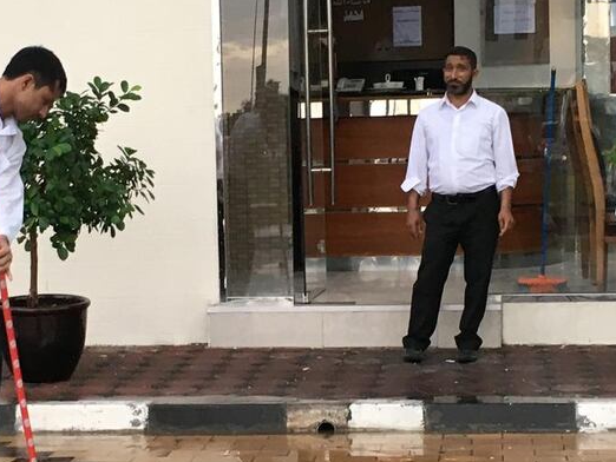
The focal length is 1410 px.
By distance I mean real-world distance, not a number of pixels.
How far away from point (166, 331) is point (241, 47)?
1891 mm

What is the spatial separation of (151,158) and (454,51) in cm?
211

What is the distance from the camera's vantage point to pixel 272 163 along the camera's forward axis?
9.09 meters

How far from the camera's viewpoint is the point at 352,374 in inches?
315

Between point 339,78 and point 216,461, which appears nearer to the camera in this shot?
point 216,461

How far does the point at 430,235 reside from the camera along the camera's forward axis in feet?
27.0

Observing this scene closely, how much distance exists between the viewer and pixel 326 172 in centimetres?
1082

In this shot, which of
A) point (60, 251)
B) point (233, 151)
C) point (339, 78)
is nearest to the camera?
point (60, 251)

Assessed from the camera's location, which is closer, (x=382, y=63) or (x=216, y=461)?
(x=216, y=461)

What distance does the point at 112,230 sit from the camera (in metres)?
8.01

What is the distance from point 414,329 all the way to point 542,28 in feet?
8.93

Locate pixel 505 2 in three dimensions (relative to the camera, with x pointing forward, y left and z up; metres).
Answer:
(9.98, -1.38, 1.59)

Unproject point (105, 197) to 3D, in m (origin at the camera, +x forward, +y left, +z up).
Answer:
(7.73, 1.11, 0.18)

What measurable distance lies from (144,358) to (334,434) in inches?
81.1

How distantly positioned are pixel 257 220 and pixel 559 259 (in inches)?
84.0

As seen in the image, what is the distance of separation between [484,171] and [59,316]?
8.32 ft

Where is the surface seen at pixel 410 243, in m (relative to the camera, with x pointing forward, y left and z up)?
(11.55, -0.83, -0.10)

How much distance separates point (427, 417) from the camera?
7006 mm

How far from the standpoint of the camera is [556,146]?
32.5 feet

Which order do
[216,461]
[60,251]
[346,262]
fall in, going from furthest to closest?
[346,262], [60,251], [216,461]

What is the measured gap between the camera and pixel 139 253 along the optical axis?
9142mm

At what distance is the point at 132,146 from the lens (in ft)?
29.9
